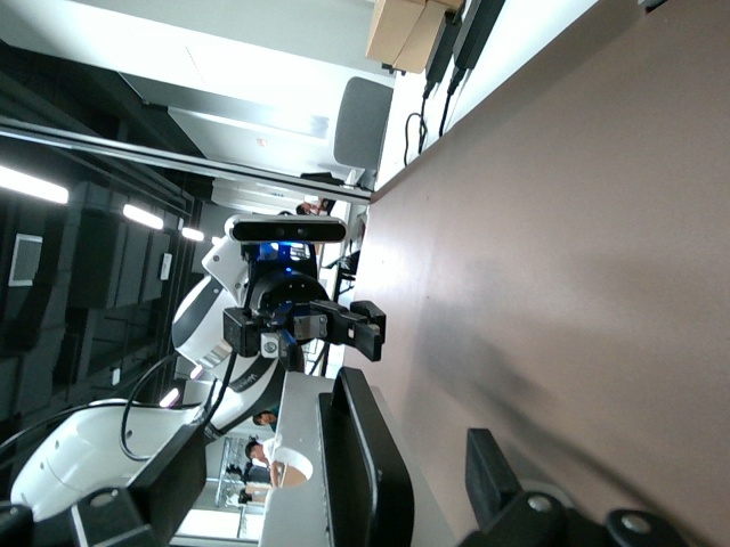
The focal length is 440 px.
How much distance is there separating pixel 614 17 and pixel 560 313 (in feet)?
0.70

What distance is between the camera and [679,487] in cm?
20.2

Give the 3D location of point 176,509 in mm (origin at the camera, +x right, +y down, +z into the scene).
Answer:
(-56, 68, 127)

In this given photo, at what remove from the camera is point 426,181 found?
2.512 feet

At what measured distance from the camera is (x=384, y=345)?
34.01 inches

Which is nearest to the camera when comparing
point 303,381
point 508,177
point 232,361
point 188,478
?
point 188,478

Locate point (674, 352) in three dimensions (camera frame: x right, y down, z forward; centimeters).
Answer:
(15.2, 3.8, 21.7)

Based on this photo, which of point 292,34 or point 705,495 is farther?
point 292,34

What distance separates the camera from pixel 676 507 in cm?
20.2

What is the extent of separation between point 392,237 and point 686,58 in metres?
0.74

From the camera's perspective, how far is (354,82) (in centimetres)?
208.6

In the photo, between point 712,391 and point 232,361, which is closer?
point 712,391

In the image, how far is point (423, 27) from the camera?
0.82 metres

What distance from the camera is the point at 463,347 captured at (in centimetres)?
47.9

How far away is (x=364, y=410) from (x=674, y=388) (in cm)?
15.2

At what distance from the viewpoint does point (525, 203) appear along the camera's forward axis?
39.8 cm

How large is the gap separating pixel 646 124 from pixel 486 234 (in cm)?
21.8
